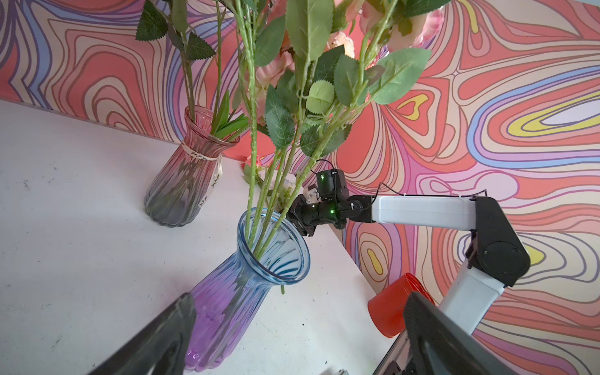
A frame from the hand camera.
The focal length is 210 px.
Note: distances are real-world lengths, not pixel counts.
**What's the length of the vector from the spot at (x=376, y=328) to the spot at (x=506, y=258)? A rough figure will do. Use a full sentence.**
The distance separating the spot at (x=376, y=328) and the spot at (x=506, y=258) is roughly 40 cm.

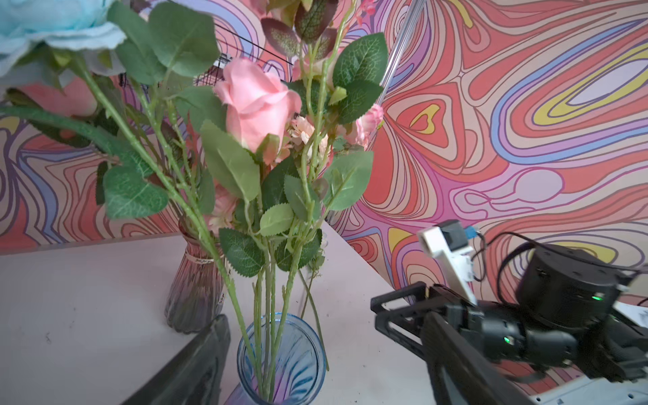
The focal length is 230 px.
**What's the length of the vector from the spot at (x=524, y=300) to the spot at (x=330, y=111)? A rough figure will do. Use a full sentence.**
The distance separating the spot at (x=524, y=300) and the spot at (x=330, y=111) is roughly 27 cm.

